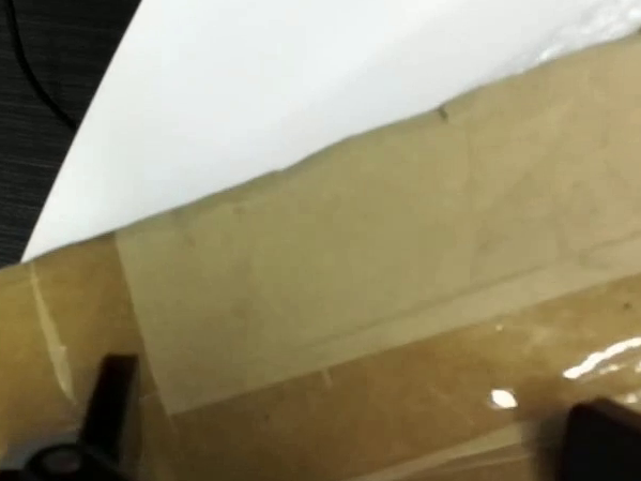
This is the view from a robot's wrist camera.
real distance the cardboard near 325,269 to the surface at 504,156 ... 5 centimetres
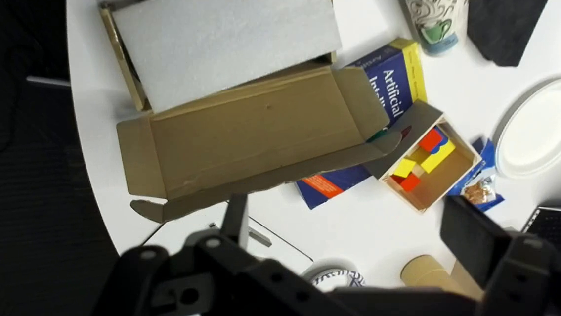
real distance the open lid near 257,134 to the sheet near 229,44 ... 11 centimetres
